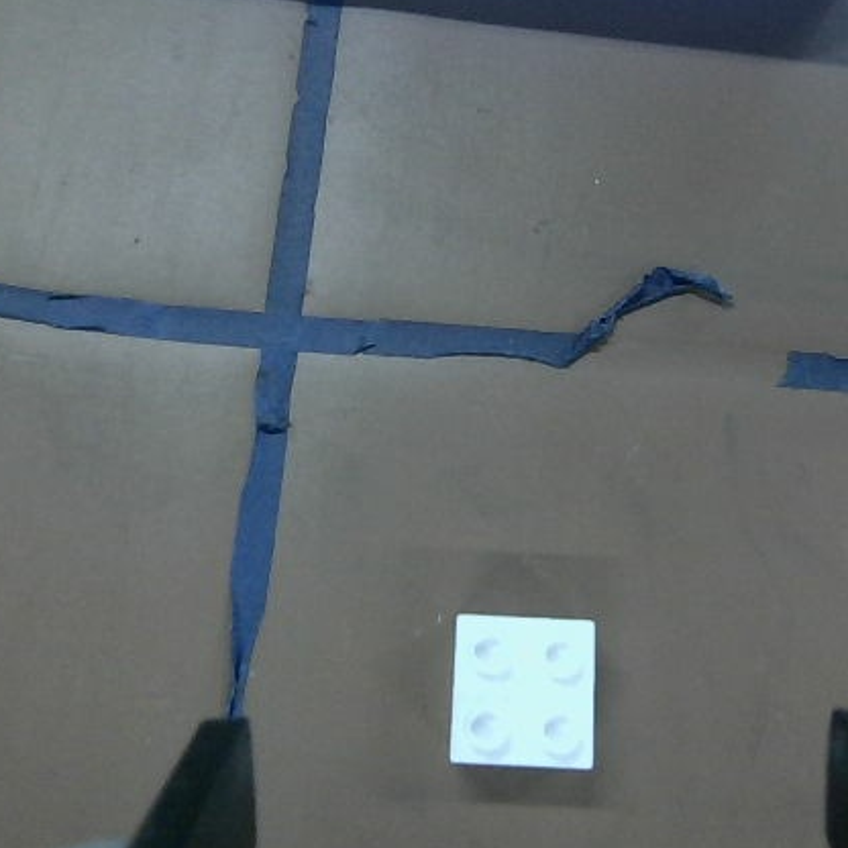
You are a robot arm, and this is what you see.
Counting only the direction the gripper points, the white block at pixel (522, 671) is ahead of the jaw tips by 5.4 cm.
